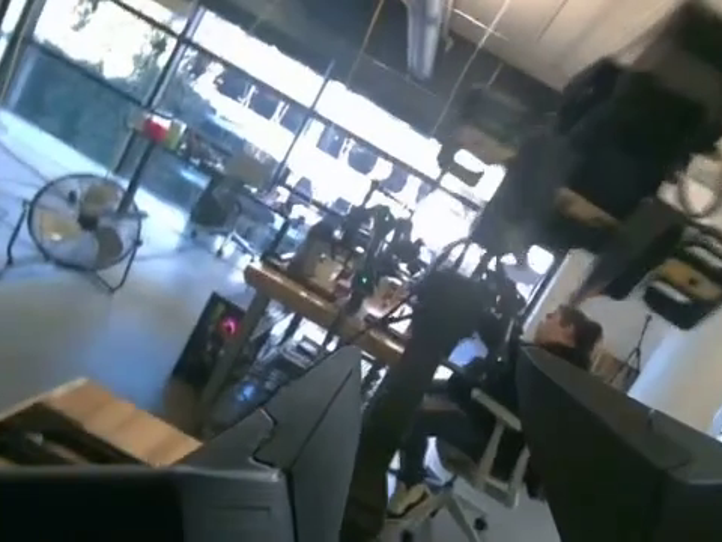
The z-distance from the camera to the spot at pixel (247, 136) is four hundred fifty centimetres.
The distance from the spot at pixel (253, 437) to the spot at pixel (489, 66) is four hundred eighty-four centimetres.
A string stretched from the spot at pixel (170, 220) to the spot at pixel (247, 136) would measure one hundred one centimetres.
